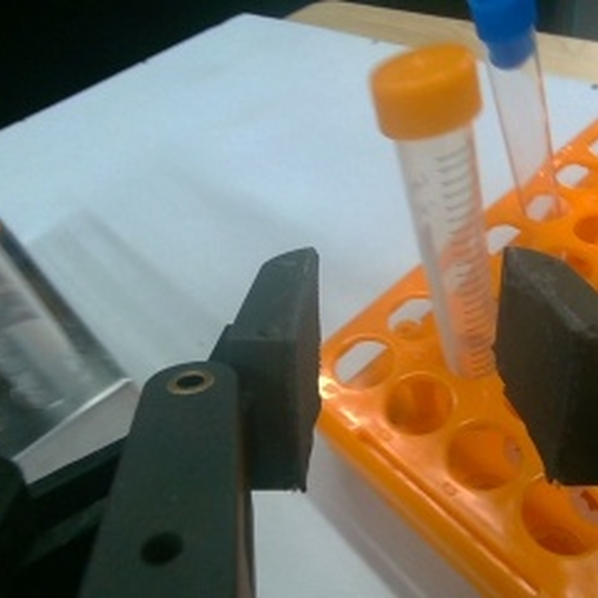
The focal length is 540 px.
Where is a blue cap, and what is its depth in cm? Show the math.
Location: (512, 28)
Edges: (479, 33), (531, 33)
Size in the image = 531 - 479 = 52 px
Physical size ≈ 1.4 cm
Depth = focal length × physical size / size in the image = 540 × 1.4 / 52 = 14.5 cm
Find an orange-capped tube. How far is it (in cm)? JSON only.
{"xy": [424, 80], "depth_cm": 9.8}
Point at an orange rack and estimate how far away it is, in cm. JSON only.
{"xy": [424, 427], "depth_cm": 14.7}
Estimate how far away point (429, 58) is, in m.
0.103
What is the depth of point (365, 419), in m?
0.147
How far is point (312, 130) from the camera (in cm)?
36.7
